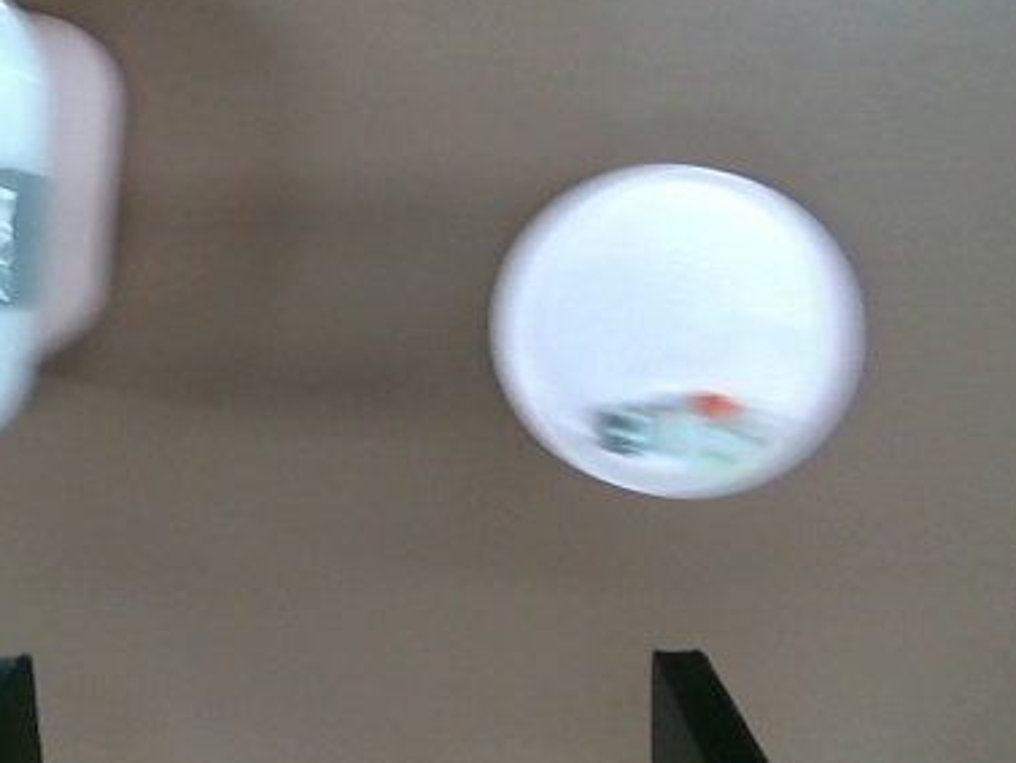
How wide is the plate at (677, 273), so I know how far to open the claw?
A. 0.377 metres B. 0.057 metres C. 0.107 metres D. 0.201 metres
D
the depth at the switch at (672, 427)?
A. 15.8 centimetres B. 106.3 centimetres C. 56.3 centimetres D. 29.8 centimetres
C
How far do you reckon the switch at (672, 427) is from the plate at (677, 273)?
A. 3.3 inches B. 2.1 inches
A
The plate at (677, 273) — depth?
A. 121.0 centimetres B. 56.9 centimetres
B
